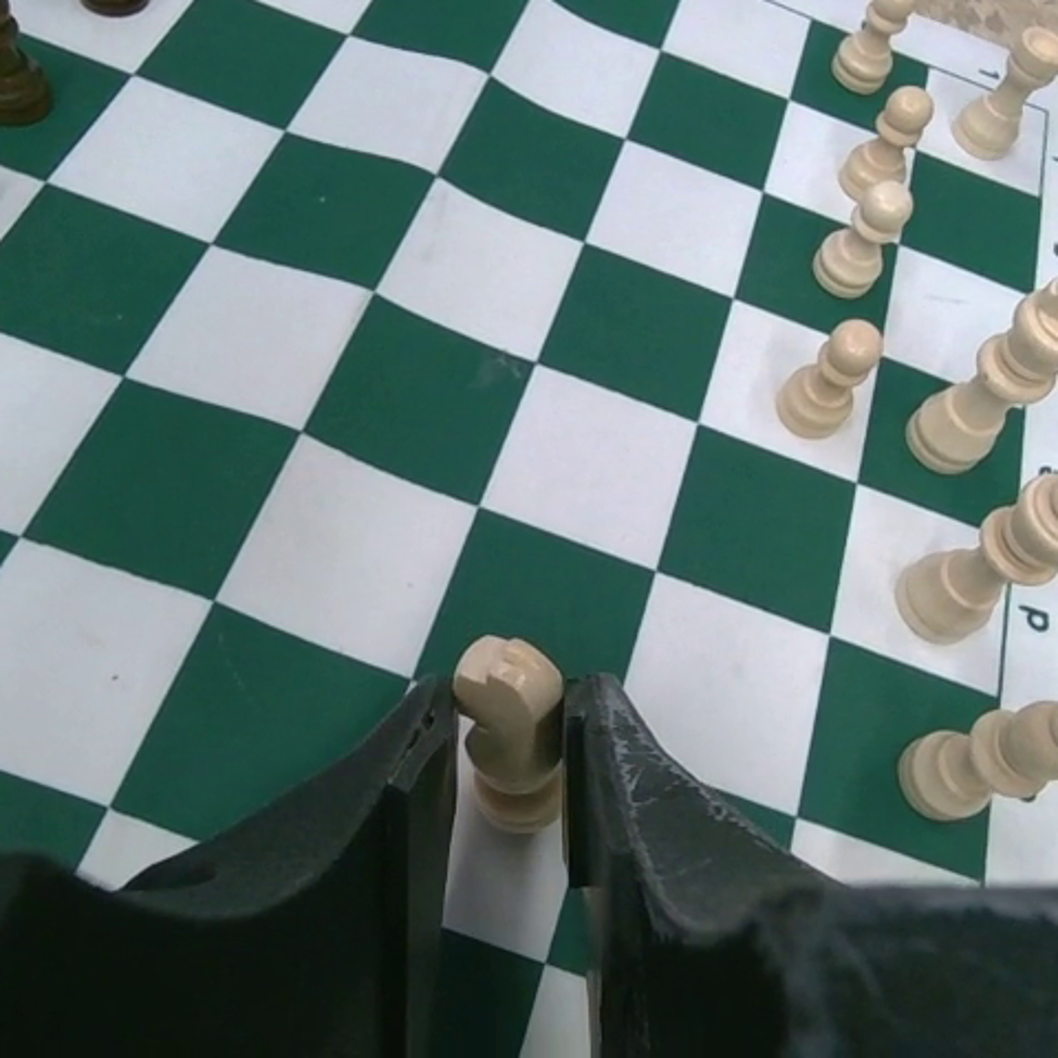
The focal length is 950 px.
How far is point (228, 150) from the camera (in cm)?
21.0
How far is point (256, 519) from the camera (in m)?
0.175
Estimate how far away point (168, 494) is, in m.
0.173
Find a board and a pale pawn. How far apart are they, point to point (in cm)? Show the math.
Board: at (309, 408), depth ~ 18.6 cm
Pale pawn: at (816, 391), depth ~ 19.9 cm
Gap in the image plane ~ 10.3 cm
Depth gap = 19.9 - 18.6 = 1.3 cm
Distance = sqrt(gap in the image plane**2 + depth gap**2) = sqrt(10.3**2 + 1.3**2) = 10.4 cm
